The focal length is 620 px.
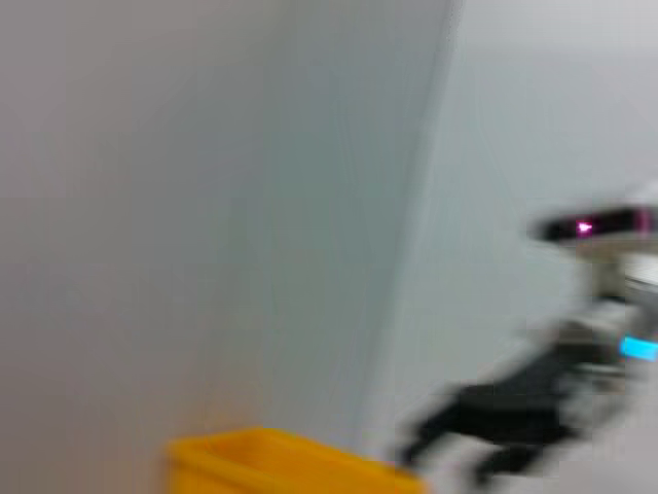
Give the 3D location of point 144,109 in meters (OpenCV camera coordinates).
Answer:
(-0.133, -0.105, 0.470)

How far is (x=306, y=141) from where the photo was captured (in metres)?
0.668

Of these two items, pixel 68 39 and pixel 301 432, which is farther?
pixel 301 432

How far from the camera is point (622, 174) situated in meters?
0.817

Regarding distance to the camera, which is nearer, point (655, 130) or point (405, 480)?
point (405, 480)

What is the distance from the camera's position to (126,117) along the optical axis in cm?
45.9

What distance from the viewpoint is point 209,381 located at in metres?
0.589

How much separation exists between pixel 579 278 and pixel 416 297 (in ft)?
0.720

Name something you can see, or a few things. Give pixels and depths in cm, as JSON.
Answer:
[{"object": "trash can", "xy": [278, 463], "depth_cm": 62.9}]

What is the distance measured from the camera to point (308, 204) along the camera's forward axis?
2.274 ft

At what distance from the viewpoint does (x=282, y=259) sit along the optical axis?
2.176 feet

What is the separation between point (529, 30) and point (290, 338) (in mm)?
568

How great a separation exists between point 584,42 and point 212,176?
60.0 centimetres

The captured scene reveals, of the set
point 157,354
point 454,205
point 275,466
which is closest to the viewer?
point 157,354

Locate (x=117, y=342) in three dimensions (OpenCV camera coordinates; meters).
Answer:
(-0.157, 0.071, 0.484)

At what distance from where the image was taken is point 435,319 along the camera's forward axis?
0.896m

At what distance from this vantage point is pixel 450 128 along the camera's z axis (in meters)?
0.935

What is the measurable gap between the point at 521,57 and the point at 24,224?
739 mm
